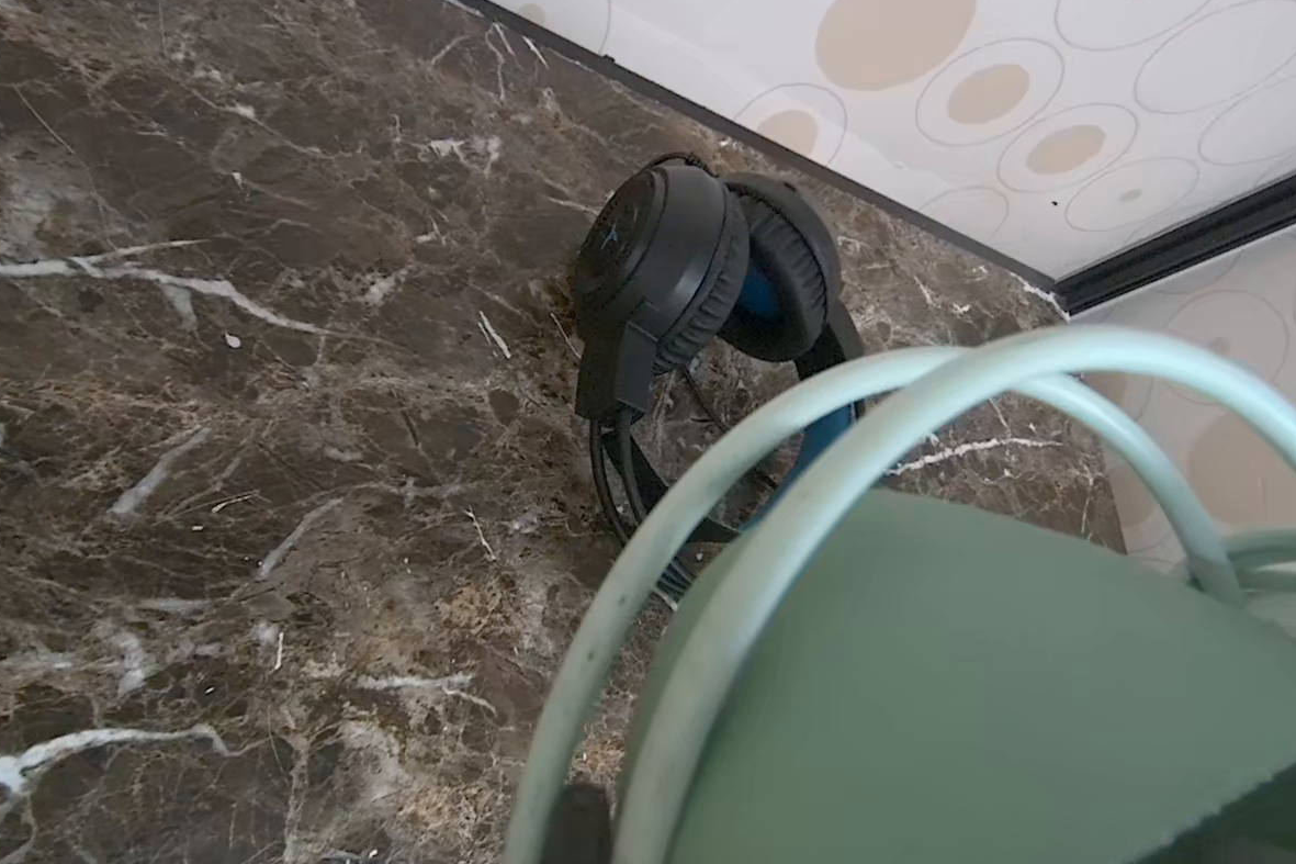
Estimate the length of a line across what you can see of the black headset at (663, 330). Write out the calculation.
Physical span ≈ 15.3 cm
Edges: (576, 400), (814, 211)
Apparent span = √((814 - 576)² + (400 - 211)²) = 304 px
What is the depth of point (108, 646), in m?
0.255
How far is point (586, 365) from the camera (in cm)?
35.8
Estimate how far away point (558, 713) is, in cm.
9.6
